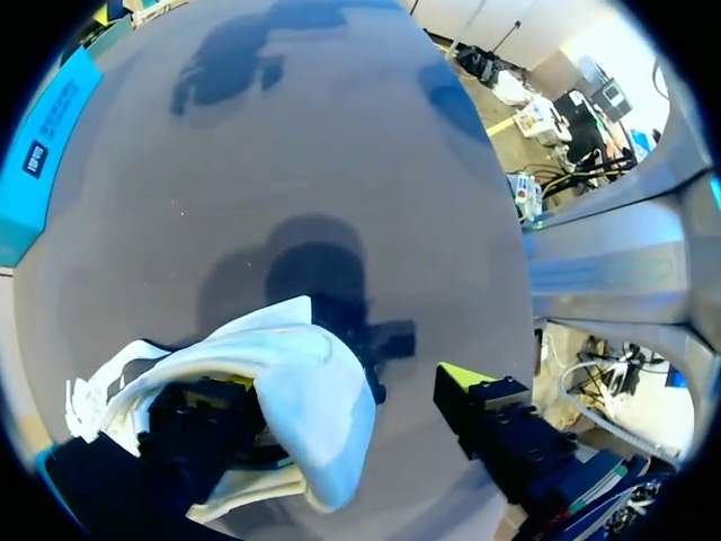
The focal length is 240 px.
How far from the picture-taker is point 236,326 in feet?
0.476

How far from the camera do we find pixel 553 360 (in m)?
1.166

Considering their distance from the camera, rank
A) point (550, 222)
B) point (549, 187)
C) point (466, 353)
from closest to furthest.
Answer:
point (466, 353) → point (550, 222) → point (549, 187)

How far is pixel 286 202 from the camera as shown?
166 millimetres

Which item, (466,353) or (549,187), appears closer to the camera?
(466,353)

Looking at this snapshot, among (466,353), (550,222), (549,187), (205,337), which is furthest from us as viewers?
(549,187)

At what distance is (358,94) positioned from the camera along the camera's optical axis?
0.184 metres

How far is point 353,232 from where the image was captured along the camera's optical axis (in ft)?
0.569

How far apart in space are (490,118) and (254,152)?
5.754ft

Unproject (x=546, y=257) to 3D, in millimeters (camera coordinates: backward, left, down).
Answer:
(-426, -437, -43)

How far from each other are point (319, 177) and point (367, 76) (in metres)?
0.144

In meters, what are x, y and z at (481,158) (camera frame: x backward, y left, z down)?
(-0.204, -0.129, -0.123)

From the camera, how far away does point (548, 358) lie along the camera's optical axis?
115.2 cm

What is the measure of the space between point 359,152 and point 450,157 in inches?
3.48

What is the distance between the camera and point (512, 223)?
204 millimetres

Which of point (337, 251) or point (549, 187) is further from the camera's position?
point (549, 187)

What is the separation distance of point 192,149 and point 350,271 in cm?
18.2

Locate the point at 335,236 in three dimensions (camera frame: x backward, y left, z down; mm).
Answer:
(-171, 17, -29)

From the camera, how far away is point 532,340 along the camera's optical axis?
0.201 metres

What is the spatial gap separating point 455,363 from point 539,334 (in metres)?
0.799

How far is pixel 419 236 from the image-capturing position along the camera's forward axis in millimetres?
183

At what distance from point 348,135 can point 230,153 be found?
0.102 m

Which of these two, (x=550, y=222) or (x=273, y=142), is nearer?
(x=273, y=142)
